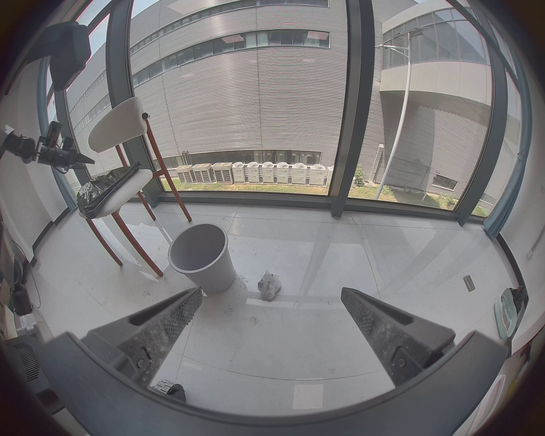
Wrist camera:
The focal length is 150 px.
point 357,174 camera depth = 34 inches
range to point 209,342 = 16 inches
point 354,197 camera distance = 38 inches
lens-to-point 325,326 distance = 18 inches
camera proximity point 374,212 vs point 341,255 = point 341,255
point 202,335 observed depth = 17 inches
